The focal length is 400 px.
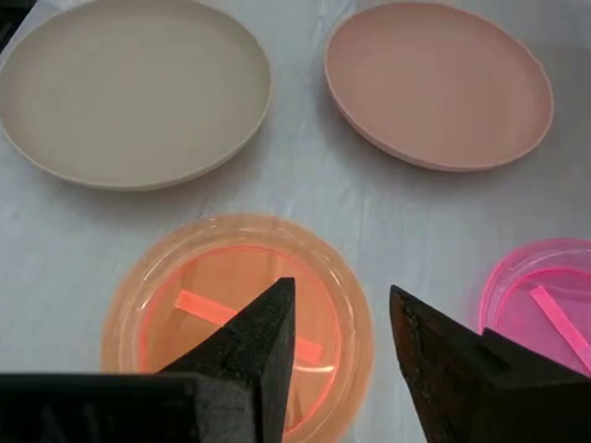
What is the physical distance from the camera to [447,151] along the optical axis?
12.26 inches

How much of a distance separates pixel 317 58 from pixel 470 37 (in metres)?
0.146

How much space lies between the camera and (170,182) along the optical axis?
255 millimetres

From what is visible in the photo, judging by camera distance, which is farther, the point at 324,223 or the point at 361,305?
the point at 324,223

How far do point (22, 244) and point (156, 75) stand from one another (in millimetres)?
163

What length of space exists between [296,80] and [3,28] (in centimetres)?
26.9

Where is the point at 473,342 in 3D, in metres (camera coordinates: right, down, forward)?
(0.031, 0.021, 0.068)

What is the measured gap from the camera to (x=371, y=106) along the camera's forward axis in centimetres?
32.9

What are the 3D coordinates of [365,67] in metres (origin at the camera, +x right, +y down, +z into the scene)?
(0.061, -0.135, 0.349)

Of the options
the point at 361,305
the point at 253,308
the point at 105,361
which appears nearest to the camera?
the point at 253,308

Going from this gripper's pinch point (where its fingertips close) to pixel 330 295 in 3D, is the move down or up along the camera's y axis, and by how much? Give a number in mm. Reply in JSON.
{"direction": "down", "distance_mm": 28}

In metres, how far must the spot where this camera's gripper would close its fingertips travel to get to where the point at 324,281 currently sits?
0.149

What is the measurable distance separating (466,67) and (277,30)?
17.8 cm

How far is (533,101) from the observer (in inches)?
13.07

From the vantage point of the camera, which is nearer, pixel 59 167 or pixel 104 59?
pixel 59 167

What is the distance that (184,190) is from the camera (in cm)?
28.6

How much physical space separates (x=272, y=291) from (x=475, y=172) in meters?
0.268

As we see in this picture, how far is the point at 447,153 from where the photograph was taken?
12.26 inches

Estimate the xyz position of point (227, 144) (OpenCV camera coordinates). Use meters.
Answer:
(-0.049, -0.055, 0.287)

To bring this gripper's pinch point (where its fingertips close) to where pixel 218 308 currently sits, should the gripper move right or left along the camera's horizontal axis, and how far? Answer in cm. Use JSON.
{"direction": "left", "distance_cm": 5.9}

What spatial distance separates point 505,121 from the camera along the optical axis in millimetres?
331

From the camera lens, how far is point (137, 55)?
0.331 meters

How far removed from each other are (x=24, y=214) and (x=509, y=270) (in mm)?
332

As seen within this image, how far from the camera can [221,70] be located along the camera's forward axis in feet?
1.066

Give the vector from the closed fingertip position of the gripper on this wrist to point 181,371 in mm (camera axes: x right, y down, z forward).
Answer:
(-29, 3, -50)

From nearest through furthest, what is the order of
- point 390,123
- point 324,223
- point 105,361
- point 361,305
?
point 105,361 < point 361,305 < point 324,223 < point 390,123

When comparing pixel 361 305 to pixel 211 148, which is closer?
pixel 361 305
